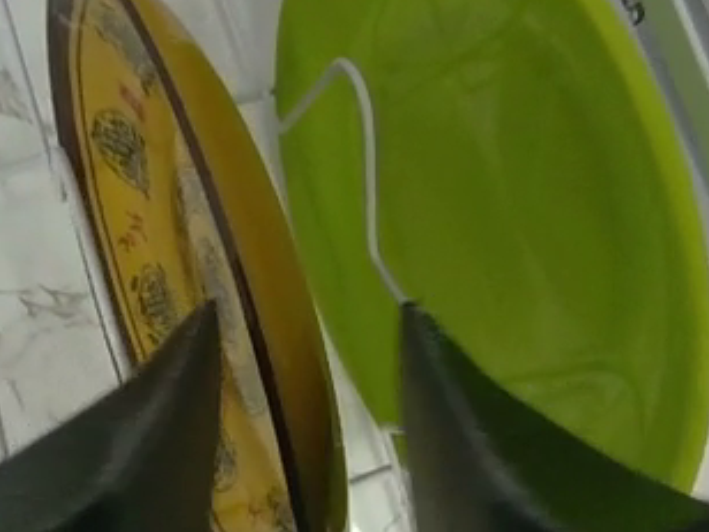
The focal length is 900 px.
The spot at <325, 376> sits 4.9 in from the camera.
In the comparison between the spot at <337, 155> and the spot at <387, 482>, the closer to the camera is the spot at <337, 155>.
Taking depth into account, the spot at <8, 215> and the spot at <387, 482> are 5.3 in apart.
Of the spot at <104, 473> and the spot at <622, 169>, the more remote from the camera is the spot at <622, 169>.
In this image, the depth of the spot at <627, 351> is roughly 6.1 in.
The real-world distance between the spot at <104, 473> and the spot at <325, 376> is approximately 1.7 in.
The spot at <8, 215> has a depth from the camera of 10.1 in.
